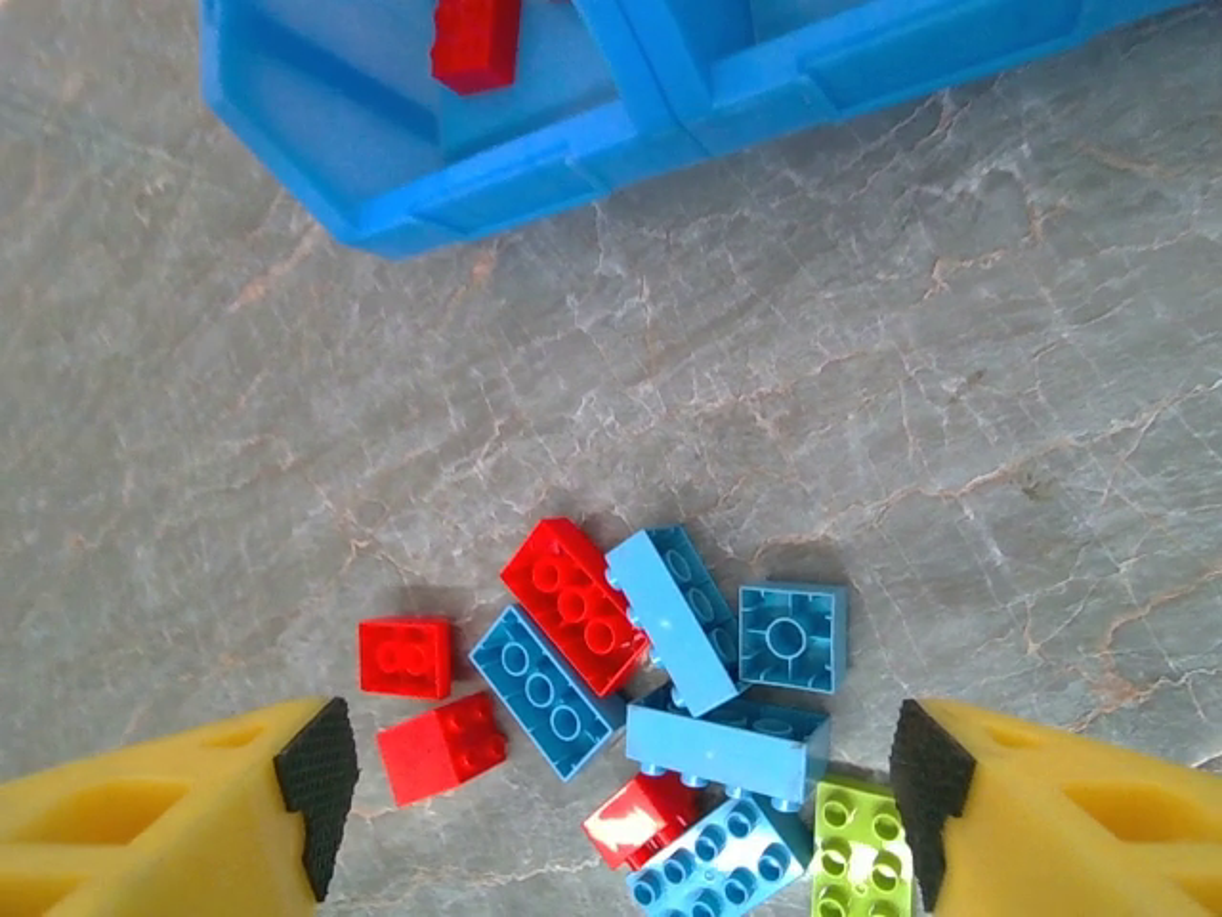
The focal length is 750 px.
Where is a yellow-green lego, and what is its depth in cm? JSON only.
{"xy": [863, 858], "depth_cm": 24.2}
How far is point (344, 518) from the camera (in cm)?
37.7
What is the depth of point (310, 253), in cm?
39.6
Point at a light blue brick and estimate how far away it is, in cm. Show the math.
Position in the image: (566, 721)
Endpoints: (486, 634), (599, 748)
Size in the image = √((599 − 486)² + (748 − 634)²) = 161 px
Actual size ≈ 6.4 cm
Depth = focal length × actual size / size in the image = 750 × 6.4 / 161 = 29.8 cm
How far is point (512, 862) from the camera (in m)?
0.321
